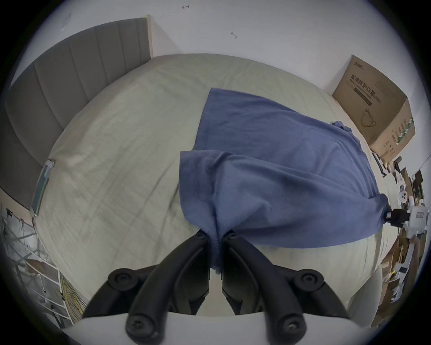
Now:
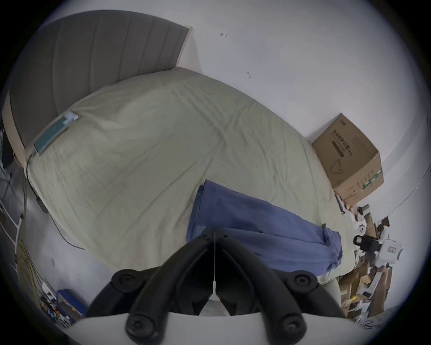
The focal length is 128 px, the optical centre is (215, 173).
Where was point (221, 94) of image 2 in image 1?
[205, 65]
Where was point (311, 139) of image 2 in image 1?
[329, 89]
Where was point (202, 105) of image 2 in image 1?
[177, 84]
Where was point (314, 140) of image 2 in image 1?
[334, 91]
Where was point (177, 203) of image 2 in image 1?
[142, 251]
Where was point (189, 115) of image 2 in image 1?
[158, 103]
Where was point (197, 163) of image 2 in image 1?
[166, 175]
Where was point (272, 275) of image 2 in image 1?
on the gripper
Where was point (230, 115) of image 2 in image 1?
[218, 83]
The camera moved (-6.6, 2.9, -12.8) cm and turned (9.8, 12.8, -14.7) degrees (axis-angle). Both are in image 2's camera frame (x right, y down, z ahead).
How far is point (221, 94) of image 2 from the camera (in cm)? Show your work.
Match in image 1: (205, 65)
Lens distortion: too large to triangulate
Depth ≈ 62.7 cm
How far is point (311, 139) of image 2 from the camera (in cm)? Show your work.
Match in image 1: (329, 89)
Lens distortion: too large to triangulate
Depth ≈ 105.4 cm
